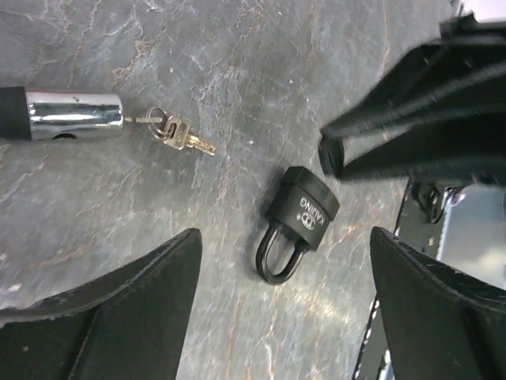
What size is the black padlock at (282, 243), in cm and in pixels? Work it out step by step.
Actual span: about 8.7 cm
Edge pixels: (263, 279), (318, 179)
Span in the image = sqrt((318 - 263)^2 + (279 - 179)^2) = 114 px
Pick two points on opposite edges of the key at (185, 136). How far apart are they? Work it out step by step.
Actual span: about 3.7 cm
Edge pixels: (165, 128), (215, 149)
Span in the image = sqrt((215 - 165)^2 + (149 - 128)^2) = 54 px
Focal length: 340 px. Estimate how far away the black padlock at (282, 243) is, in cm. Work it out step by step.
Depth = focal length * actual span / span in the image = 340 * 8.7 / 114 = 25.9 cm
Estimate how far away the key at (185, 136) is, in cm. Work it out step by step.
Depth = focal length * actual span / span in the image = 340 * 3.7 / 54 = 23.3 cm
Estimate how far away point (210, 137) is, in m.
0.24
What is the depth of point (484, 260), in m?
0.62
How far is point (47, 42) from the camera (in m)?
0.17
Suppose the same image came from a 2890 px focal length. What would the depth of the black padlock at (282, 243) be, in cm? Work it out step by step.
Depth = focal length * actual span / span in the image = 2890 * 8.7 / 114 = 220.6 cm
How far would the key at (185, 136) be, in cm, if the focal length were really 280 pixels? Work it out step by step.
Depth = focal length * actual span / span in the image = 280 * 3.7 / 54 = 19.2 cm
